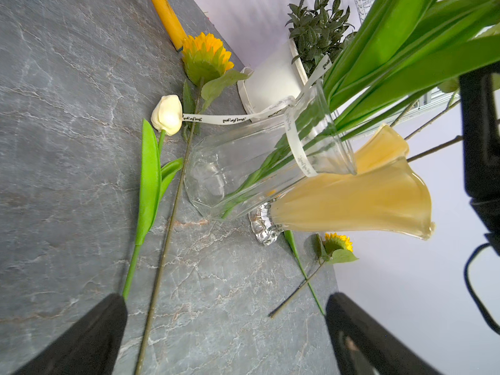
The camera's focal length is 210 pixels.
> Reading the camera's view from left to right, is the gripper reached before the white tulip @ (167, 114)?
No.
> When the gripper slides sideways to push the white tulip @ (167, 114), which side of the gripper trails, right or left, from the camera's view?
Right.
